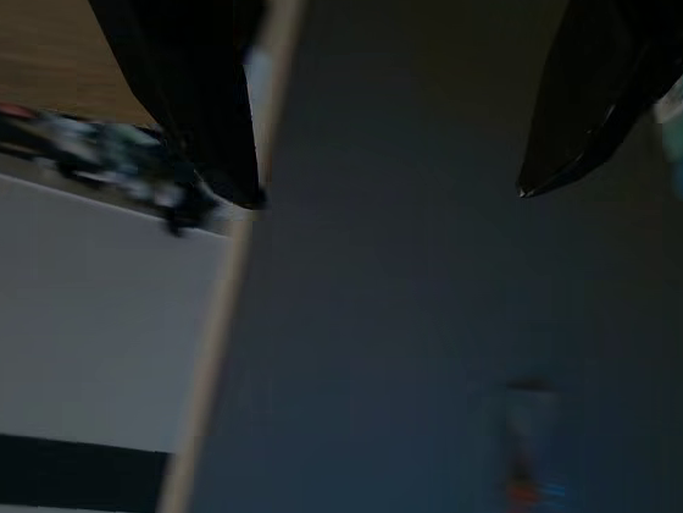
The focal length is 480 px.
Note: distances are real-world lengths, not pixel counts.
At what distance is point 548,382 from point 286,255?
0.878ft

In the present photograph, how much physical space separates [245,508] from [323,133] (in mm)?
291

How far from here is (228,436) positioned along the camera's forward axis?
0.312 meters

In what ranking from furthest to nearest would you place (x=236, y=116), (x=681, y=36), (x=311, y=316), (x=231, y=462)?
(x=311, y=316) → (x=231, y=462) → (x=236, y=116) → (x=681, y=36)

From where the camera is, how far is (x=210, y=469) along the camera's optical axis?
30.2 cm

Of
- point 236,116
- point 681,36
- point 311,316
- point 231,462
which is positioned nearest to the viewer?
point 681,36

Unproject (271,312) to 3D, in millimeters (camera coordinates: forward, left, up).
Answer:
(348, 50, -41)

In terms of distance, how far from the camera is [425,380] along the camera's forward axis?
1.261 ft

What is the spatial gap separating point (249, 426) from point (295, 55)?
0.308 metres

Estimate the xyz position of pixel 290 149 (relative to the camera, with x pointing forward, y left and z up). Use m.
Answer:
(0.395, 0.041, 0.087)

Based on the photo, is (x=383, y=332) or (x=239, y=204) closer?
(x=239, y=204)

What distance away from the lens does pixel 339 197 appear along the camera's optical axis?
40.2cm

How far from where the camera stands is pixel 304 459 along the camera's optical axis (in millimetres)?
328

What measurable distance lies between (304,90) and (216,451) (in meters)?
0.293

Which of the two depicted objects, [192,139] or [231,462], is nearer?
[192,139]

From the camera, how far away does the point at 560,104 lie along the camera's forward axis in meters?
0.089

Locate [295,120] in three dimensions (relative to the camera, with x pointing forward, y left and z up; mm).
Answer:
(405, 38, 114)

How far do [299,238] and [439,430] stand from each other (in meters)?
0.188

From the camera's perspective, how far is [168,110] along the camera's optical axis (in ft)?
0.241

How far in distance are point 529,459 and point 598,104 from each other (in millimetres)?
397

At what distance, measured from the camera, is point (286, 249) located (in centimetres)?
36.8

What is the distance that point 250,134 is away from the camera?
97 mm

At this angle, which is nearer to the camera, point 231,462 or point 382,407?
point 231,462
